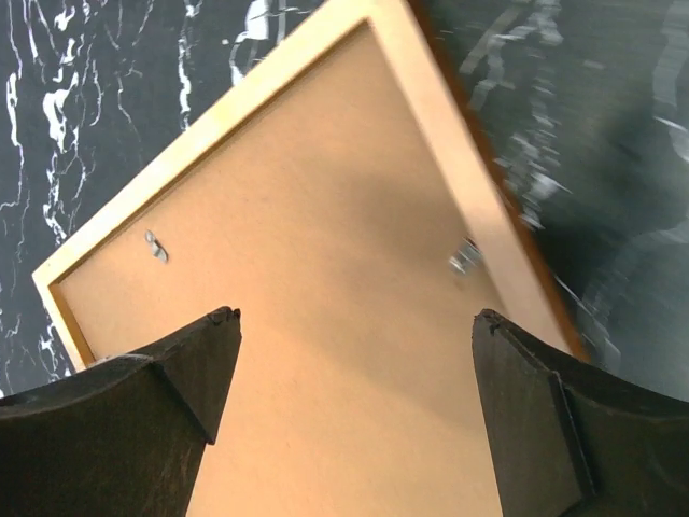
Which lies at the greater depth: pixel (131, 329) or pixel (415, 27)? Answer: Pixel (131, 329)
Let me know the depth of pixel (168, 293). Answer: 0.293 meters
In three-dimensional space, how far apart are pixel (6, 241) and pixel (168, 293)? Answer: 0.213 meters
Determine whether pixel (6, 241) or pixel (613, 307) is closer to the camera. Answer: Pixel (613, 307)
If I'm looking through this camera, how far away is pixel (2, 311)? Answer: 0.446 meters
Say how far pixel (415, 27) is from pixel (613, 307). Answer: 0.130 meters
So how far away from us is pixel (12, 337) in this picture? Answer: 0.448 meters
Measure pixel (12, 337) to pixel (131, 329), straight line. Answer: 0.207 meters
